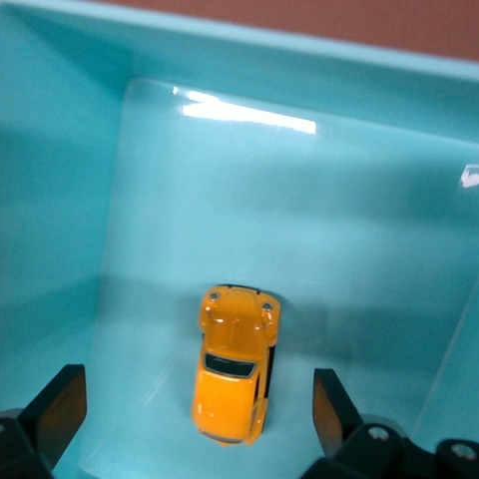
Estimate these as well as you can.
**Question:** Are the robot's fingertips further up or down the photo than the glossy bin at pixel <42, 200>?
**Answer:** down

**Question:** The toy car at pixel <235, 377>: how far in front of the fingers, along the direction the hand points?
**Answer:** approx. 4.9 cm

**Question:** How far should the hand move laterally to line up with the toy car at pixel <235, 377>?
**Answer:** right 1.6 cm

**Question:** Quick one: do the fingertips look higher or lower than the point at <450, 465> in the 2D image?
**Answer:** higher

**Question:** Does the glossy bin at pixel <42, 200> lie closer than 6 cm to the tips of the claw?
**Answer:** no

